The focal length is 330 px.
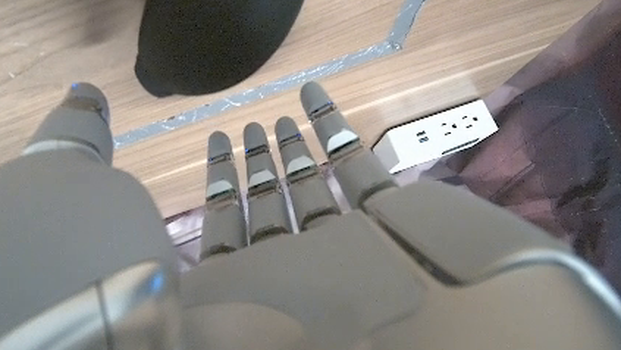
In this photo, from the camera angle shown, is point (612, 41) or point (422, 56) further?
point (612, 41)

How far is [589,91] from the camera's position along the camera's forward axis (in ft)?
1.866

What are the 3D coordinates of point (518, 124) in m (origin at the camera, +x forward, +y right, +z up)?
(0.564, 0.304, 0.072)

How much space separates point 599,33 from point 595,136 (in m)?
0.138

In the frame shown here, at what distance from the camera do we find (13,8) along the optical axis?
0.111 m

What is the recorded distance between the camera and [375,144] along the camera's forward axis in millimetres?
526

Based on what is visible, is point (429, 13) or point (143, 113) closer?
point (143, 113)

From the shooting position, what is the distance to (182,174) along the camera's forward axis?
1.117ft

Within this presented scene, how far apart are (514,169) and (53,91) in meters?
0.609

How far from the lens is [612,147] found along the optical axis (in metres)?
0.561

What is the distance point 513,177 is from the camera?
1.883 ft

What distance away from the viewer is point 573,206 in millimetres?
559

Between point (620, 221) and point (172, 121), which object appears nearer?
point (172, 121)

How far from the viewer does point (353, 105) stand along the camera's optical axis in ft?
1.144

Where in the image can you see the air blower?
(225, 0)

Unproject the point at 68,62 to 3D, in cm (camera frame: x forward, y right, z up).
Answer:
(14.6, -12.4, 5.3)

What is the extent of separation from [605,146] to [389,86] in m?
0.404

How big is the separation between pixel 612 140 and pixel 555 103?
0.280 feet
